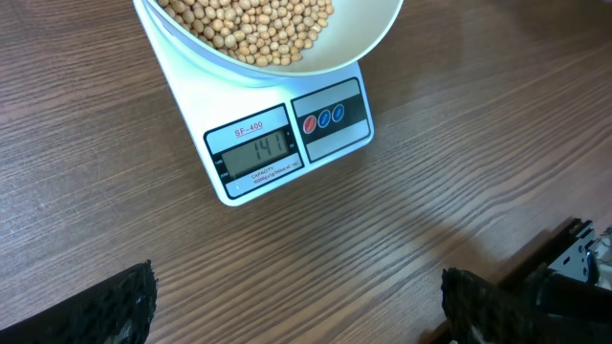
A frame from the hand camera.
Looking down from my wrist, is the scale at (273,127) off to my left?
Yep
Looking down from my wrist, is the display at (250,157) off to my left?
Yep
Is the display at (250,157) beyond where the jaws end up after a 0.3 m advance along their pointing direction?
Nope
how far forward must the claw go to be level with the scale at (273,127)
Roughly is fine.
16 cm
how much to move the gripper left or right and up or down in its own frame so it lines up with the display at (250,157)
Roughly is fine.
Left: 4 cm; down: 2 cm
